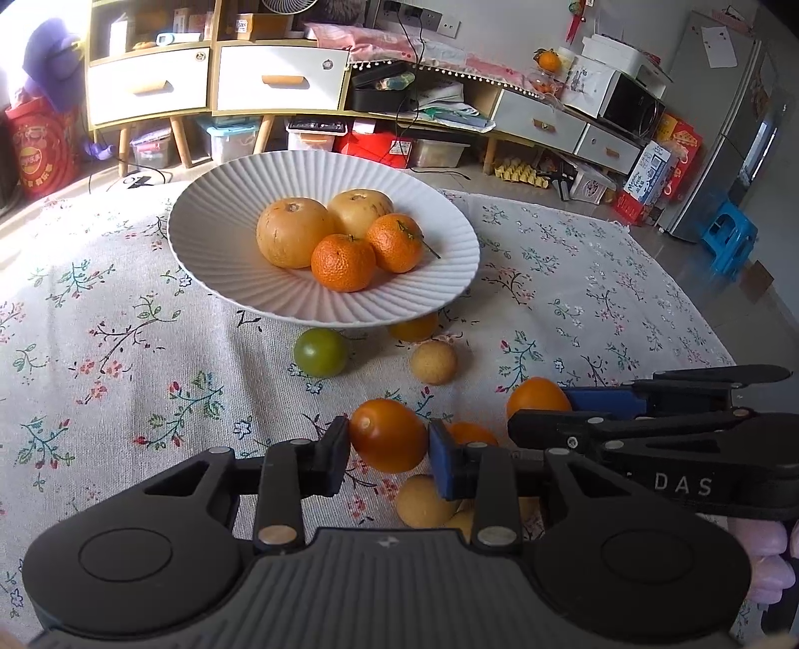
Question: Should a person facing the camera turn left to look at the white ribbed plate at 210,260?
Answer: no

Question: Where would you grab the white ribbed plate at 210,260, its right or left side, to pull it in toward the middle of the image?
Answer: right

